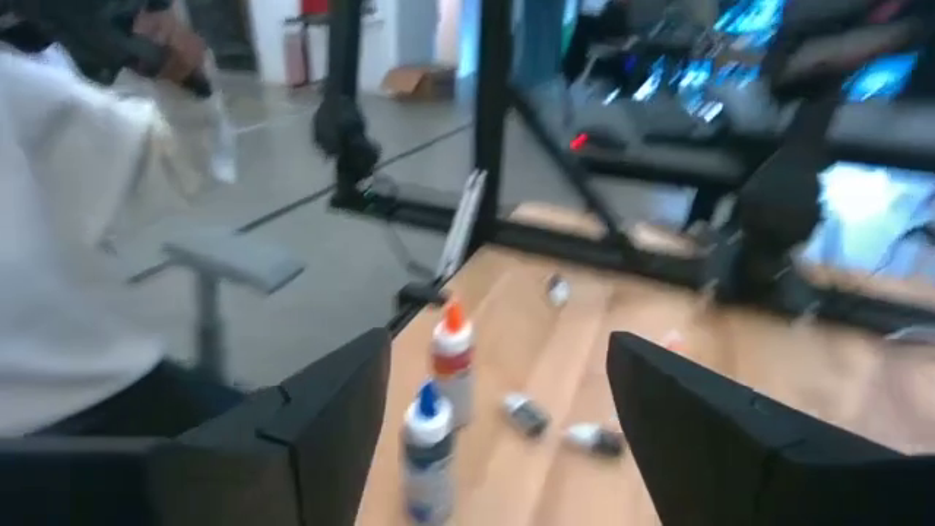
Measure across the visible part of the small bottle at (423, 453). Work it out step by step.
True span ≈ 3.1 cm
Endpoints: (403, 453), (452, 453)
Span in the image = 452 - 403 = 49 px
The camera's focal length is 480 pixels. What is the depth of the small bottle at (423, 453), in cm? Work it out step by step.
Distance from the camera = focal length × true span / span in the image = 480 × 3.1 / 49 = 30.4 cm
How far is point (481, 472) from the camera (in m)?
0.370
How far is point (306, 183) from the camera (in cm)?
311.2
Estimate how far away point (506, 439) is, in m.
0.399
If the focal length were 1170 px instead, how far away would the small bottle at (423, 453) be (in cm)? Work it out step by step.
Distance from the camera = focal length × true span / span in the image = 1170 × 3.1 / 49 = 74.0 cm
